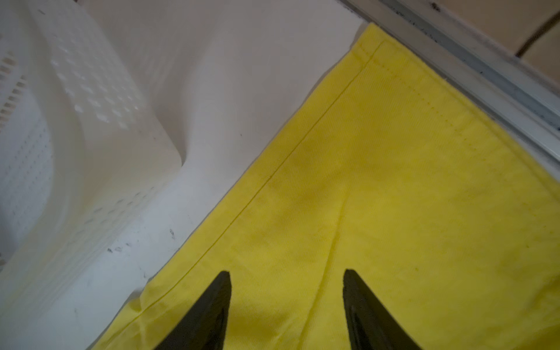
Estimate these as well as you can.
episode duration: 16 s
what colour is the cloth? The cloth is yellow.
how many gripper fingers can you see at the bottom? There are two gripper fingers visible.
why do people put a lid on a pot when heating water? A lid keeps the heat and steam in, so the water boils faster.
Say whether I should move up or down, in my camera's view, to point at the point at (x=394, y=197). up
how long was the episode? The episode was 16 s long.
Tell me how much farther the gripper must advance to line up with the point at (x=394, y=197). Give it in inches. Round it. 2 in
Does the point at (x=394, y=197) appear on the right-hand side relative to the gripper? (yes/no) yes
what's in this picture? A piece of fabric with stitched edges lies on a pale surface next to a plastic mesh-sided container, with two dark gripper fingers at the bottom edge.
